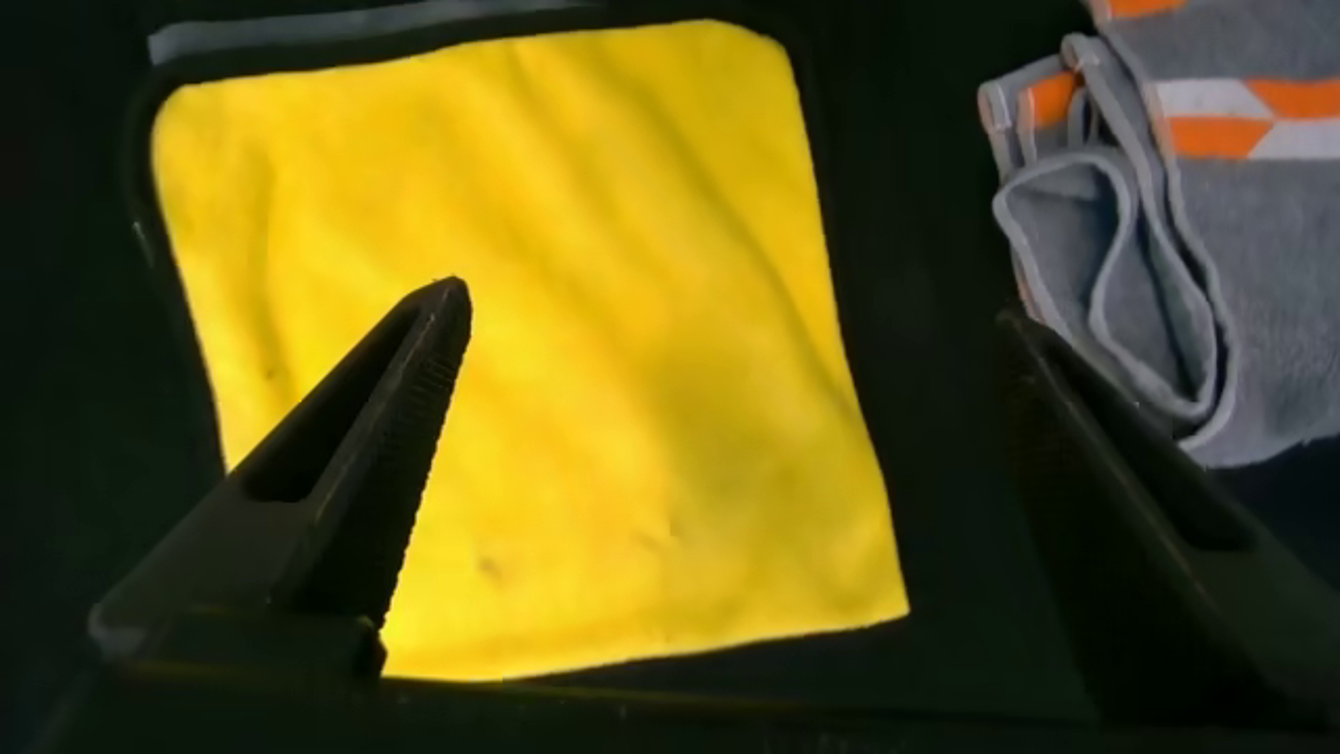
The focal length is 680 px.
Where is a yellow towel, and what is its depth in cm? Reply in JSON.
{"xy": [574, 168], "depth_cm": 28.1}
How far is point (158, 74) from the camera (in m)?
0.278
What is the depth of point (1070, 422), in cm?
9.4
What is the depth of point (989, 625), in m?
0.296
